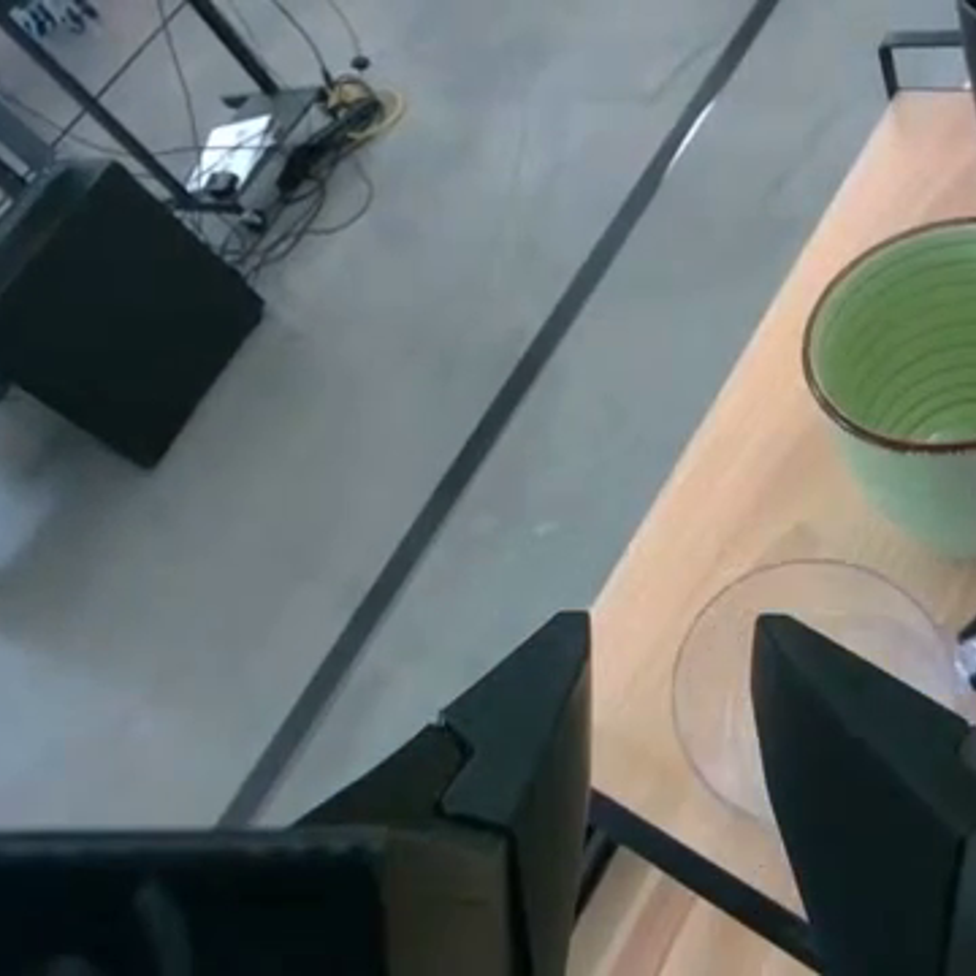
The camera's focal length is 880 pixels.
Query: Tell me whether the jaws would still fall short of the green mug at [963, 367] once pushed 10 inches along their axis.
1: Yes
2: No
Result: 2
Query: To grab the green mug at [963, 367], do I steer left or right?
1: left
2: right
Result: 2
